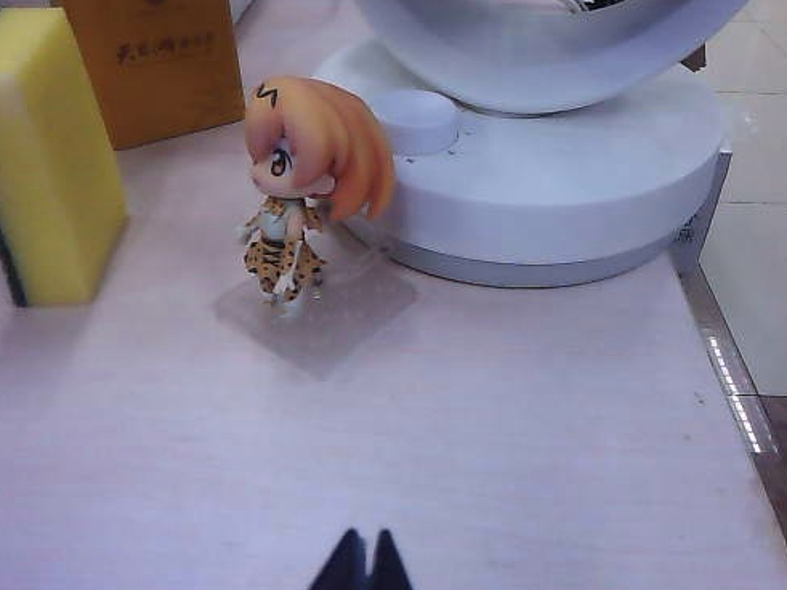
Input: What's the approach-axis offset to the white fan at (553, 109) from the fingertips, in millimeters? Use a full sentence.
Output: Along where the gripper points, the separation between its tips and the white fan at (553, 109) is 262 millimeters.
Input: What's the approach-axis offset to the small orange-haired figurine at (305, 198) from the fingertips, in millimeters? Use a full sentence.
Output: Along where the gripper points, the separation between its tips and the small orange-haired figurine at (305, 198) is 178 millimeters.
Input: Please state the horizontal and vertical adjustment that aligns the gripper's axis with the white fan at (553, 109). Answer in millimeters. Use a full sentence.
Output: To center the white fan at (553, 109) on the tool axis, the gripper moves 59 millimeters to the right and 39 millimeters down.
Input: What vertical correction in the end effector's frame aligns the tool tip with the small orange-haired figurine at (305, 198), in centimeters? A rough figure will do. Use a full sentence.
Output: The gripper's vertical error to the small orange-haired figurine at (305, 198), expressed in its own frame, is 4 centimeters down.
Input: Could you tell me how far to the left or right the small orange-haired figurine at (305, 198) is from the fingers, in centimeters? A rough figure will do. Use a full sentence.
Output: The left/right gap between the gripper fingers and the small orange-haired figurine at (305, 198) measures 4 centimeters to the left.
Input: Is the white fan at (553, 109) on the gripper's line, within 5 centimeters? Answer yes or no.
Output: No.
